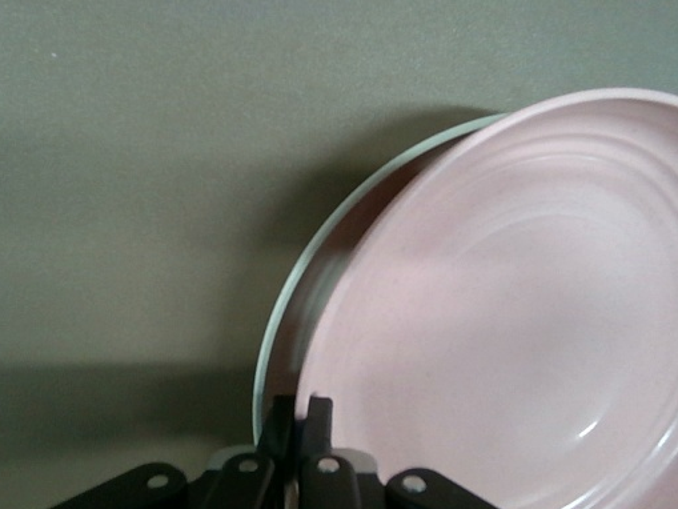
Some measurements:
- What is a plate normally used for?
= Serving or holding food.
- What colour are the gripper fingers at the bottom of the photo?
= Black.
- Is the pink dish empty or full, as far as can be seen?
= The part of the pink dish in view is empty.
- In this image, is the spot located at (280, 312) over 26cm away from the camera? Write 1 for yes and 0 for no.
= 0
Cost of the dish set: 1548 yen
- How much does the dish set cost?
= The dish set costs 1548 yen.
